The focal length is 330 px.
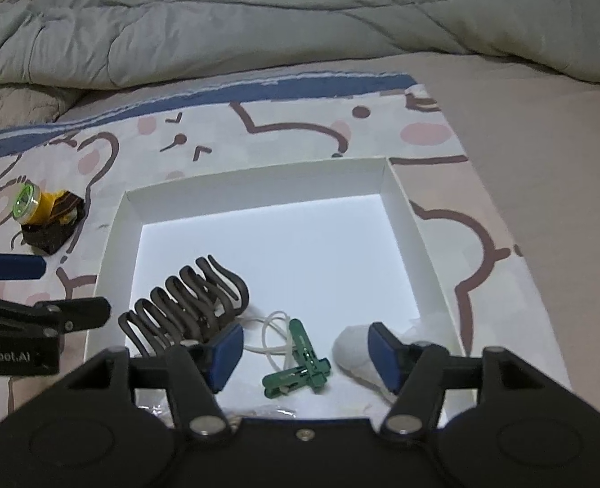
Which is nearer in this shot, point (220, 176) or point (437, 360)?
point (437, 360)

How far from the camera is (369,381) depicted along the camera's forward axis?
0.224 meters

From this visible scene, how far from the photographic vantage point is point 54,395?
0.178ft

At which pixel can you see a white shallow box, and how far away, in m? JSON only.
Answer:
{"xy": [257, 179], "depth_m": 0.322}

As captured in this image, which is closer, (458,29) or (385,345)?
(385,345)

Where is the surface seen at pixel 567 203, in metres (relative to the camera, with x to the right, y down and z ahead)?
(0.357, -0.056, 0.341)

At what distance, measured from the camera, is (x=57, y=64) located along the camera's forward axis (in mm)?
461

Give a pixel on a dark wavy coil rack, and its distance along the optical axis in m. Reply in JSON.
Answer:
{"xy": [185, 305], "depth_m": 0.226}

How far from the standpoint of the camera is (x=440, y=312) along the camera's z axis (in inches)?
9.02

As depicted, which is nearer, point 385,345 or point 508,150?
point 385,345

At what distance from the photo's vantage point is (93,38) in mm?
482

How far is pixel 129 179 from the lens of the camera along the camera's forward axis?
0.383 metres

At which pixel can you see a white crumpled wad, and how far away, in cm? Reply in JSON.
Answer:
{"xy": [353, 350], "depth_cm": 22.2}

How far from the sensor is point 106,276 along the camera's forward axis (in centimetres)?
26.0

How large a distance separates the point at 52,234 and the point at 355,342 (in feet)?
1.195

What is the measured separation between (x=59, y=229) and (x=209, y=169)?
0.679 feet

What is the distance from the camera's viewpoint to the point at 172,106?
455 millimetres

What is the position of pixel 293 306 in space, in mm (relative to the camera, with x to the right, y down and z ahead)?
(-6, 53, 282)

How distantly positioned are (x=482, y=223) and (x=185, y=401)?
0.317m

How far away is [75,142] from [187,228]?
0.973ft

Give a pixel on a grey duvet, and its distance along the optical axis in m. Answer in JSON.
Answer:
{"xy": [279, 11], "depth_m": 0.515}
